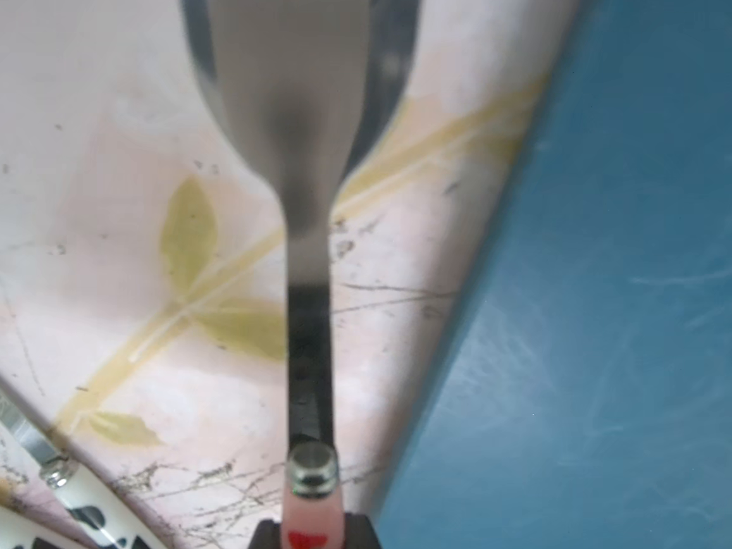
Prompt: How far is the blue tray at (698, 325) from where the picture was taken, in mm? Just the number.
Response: 120

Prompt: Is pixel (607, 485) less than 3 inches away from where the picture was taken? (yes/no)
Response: No.

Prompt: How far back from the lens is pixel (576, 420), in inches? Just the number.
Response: 5.1

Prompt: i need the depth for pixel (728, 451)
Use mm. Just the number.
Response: 144

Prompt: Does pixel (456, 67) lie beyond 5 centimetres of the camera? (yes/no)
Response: Yes.

